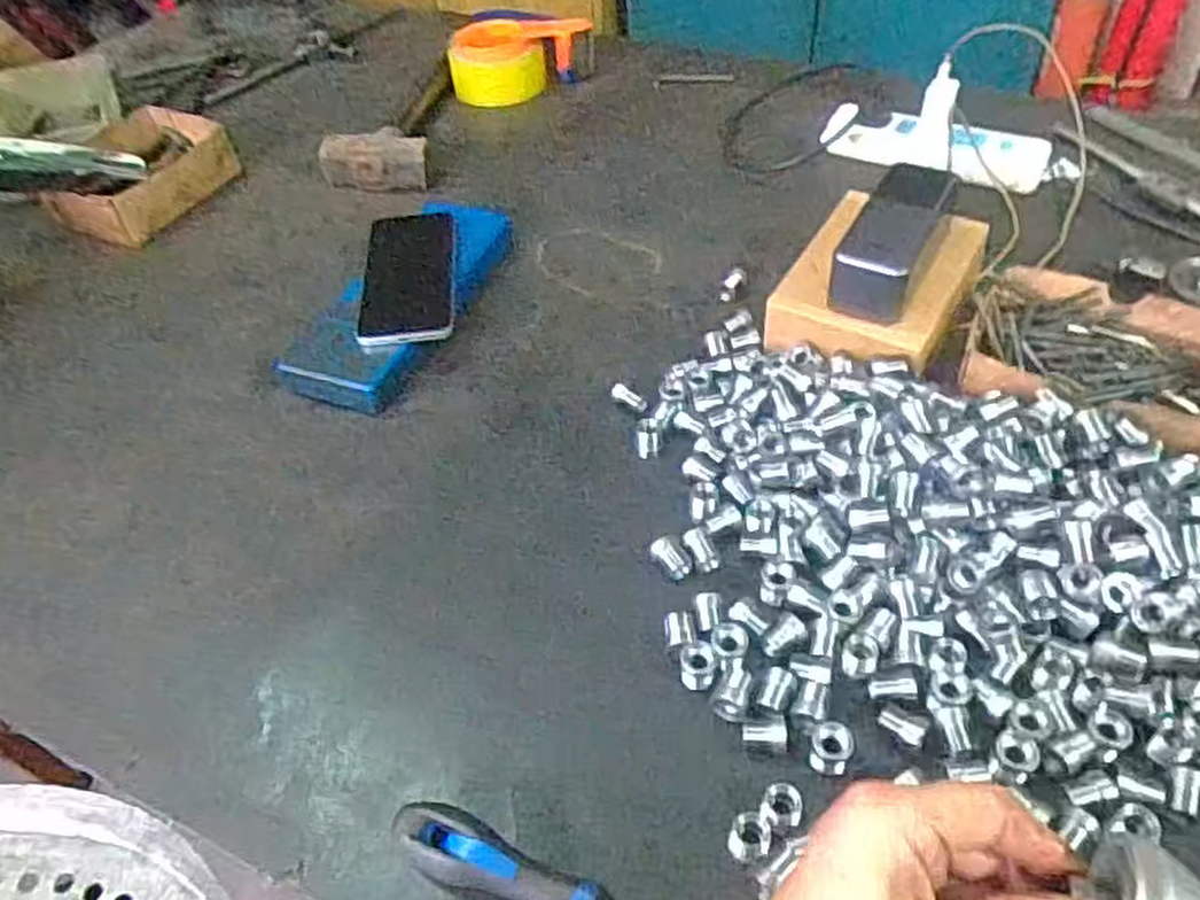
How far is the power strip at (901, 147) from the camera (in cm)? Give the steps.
Edges: (823, 128), (1049, 169)
Actual size across the view ≈ 22.0 cm
Size in pixels = √((1049 - 823)² + (169 - 128)²) = 230 px
Focal length ≈ 870 px
Depth = focal length · actual size / size in pixels = 870 · 22.0 / 230 = 83.2 cm
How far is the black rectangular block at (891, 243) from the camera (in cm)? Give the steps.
Edges: (921, 167), (852, 316)
Actual size across the view ≈ 12.0 cm
Size in pixels = √((921 - 852)² + (316 - 167)²) = 164 px
Depth = focal length · actual size / size in pixels = 870 · 12.0 / 164 = 63.7 cm
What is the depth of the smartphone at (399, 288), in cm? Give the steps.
Edges: (408, 214), (407, 344)
Actual size across the view ≈ 11.0 cm
Size in pixels = √((408 - 407)² + (344 - 214)²) = 130 px
Depth = focal length · actual size / size in pixels = 870 · 11.0 / 130 = 73.6 cm
